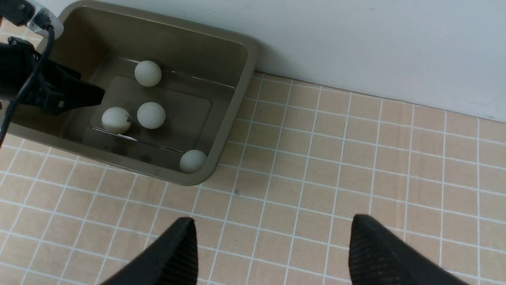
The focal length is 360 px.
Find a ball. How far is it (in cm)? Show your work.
Pixel: (148, 71)
Endpoints: (134, 73), (161, 73)
Apparent span = 161 − 134 = 27 px
Actual span ≈ 4.0 cm
Depth = focal length × actual span ÷ apparent span = 360 × 4.0 ÷ 27 = 53.3 cm
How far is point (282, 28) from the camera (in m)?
0.490
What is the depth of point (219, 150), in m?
0.438
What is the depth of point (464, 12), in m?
0.391
